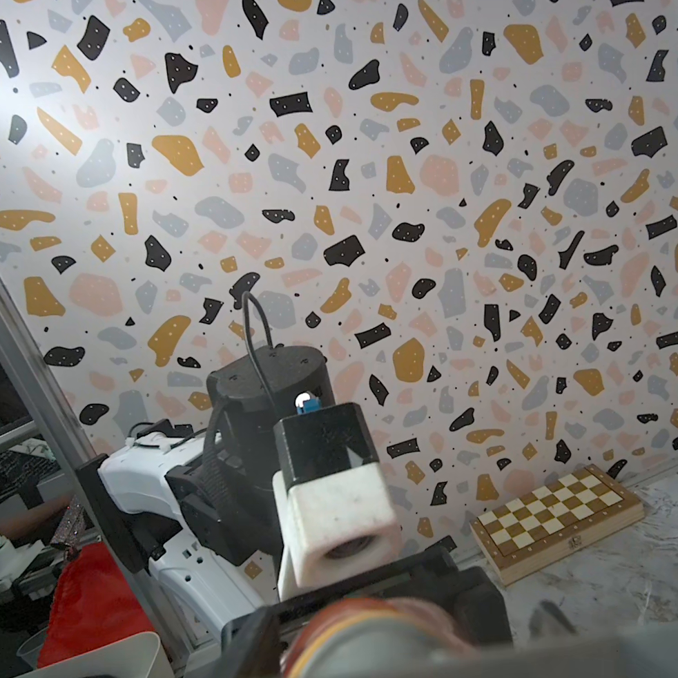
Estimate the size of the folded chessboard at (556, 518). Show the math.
Real size ~ 24.0 cm
Opposite edges: (486, 553), (622, 487)
Size in pixels = sqrt((622 - 486)**2 + (553 - 487)**2) = 151 px
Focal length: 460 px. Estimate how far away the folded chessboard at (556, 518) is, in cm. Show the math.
Distance = focal length * real size / size in pixels = 460 * 24.0 / 151 = 73.1 cm
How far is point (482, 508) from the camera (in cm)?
82.0
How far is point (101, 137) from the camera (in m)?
0.583
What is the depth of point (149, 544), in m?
0.435
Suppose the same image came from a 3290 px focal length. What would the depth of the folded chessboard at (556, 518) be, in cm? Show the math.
Distance = focal length * real size / size in pixels = 3290 * 24.0 / 151 = 522.9 cm
